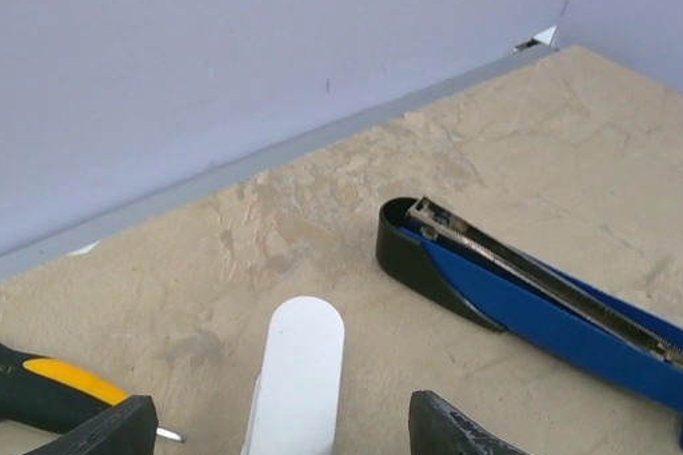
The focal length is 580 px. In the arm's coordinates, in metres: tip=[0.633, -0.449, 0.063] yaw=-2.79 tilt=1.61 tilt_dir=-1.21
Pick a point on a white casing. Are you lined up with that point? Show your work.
White casing: pixel (292, 410)
Spot straight below the gripper: (282, 411)
Error right in the picture ≈ 0.003 m
Error up in the picture ≈ 0.000 m
Picture right, in the arm's axes = (cos(yaw), sin(yaw)) = (cos(-2.79), sin(-2.79)) = (-0.939, -0.344)
Picture up, in the arm's axes = (-sin(yaw), cos(yaw)) = (0.344, -0.939)
Move = error right · picture right + error up · picture up = 0.003 · (-0.939, -0.344) + 0.000 · (0.344, -0.939) = (-0.003, -0.001) m
Goal = tip + move = (0.633, -0.449) + (-0.003, -0.001) = (0.630, -0.450) m
Distance to move = √((-0.003)² + (-0.001)²) = 0.003 m
Lined up (within 0.02 m)? 0.003 < 0.02, so yes
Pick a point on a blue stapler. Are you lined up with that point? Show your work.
Blue stapler: pixel (592, 332)
Spot straight below the gripper: (282, 411)
Error right in the picture ≈ 0.110 m
Error up in the picture ≈ 0.049 m
Picture right, in the arm's axes = (cos(yaw), sin(yaw)) = (cos(-2.79), sin(-2.79)) = (-0.939, -0.344)
Picture up, in the arm's axes = (-sin(yaw), cos(yaw)) = (0.344, -0.939)
Move = error right · picture right + error up · picture up = 0.110 · (-0.939, -0.344) + 0.049 · (0.344, -0.939) = (-0.086, -0.084) m
Goal = tip + move = (0.633, -0.449) + (-0.086, -0.084) = (0.547, -0.533) m
Distance to move = √((-0.086)² + (-0.084)²) = 0.120 m
Lined up (within 0.02 m)? 0.120 ≥ 0.02, so no
